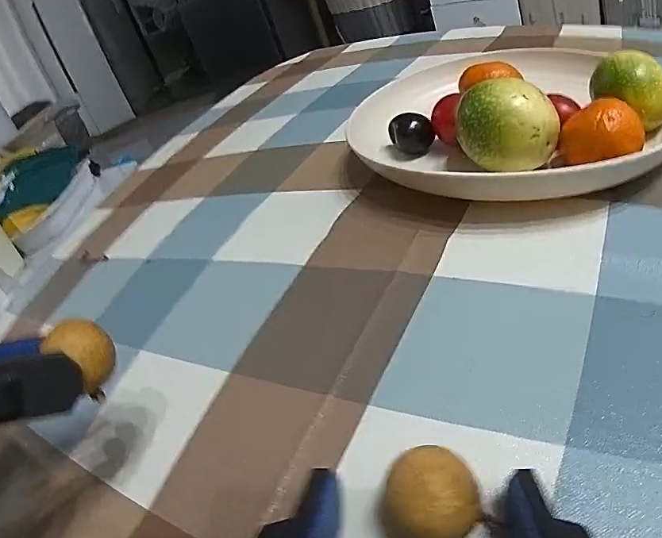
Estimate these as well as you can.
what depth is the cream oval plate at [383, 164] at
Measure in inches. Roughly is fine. 9
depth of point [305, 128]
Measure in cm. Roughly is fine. 38
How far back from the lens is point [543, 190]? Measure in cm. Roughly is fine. 19
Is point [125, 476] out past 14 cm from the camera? yep
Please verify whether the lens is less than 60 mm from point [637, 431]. nope
